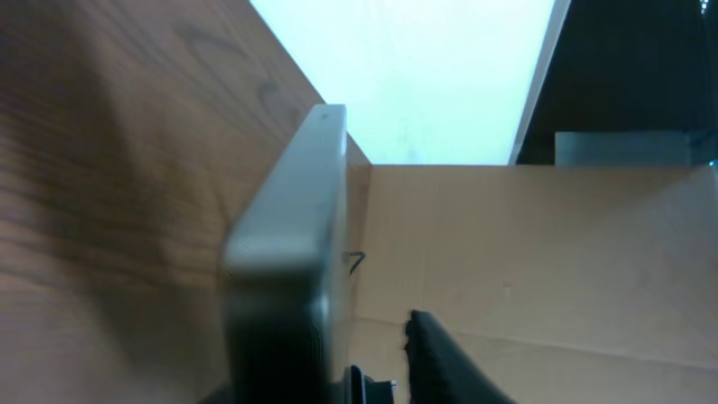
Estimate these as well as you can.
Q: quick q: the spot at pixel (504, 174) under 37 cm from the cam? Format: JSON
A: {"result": false}
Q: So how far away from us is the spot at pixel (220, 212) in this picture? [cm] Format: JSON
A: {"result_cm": 42.0}
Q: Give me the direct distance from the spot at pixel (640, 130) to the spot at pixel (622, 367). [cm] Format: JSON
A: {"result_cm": 50.4}
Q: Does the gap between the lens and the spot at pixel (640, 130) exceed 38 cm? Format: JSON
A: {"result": true}
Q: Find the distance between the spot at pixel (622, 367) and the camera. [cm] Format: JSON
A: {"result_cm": 72.3}
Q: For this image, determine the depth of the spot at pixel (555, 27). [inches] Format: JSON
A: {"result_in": 17.5}
